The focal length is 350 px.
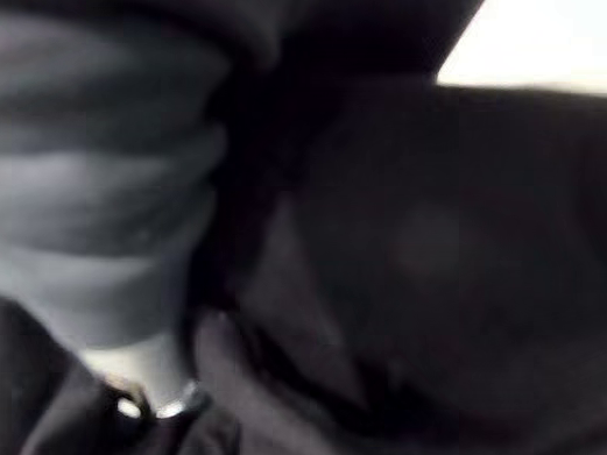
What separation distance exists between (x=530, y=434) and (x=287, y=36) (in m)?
0.127

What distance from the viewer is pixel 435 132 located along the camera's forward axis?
0.296 ft

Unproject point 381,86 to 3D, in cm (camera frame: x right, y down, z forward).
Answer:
(2.0, -3.7, 9.5)

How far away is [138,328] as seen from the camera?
0.257 feet

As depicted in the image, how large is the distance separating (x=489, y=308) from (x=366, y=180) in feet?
0.135

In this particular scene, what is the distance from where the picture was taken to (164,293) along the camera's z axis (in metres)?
0.076

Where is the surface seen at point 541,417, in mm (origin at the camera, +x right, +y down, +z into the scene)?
(47, 37, 67)

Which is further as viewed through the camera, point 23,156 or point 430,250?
point 430,250

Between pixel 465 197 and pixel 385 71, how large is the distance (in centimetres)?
5.5

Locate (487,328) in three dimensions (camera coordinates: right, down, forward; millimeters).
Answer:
(41, 22, 77)

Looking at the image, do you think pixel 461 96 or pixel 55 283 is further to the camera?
pixel 461 96

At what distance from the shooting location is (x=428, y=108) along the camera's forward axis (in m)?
0.092

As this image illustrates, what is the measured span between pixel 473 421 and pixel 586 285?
0.039m

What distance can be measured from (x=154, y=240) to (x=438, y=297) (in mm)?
63

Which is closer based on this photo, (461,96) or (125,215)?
(125,215)

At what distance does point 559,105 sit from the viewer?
8.6cm

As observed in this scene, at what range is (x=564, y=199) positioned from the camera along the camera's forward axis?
8.3cm

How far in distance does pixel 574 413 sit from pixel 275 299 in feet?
0.215

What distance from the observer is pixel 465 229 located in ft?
0.274

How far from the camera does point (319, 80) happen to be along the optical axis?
0.334ft

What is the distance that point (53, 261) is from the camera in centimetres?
6.5
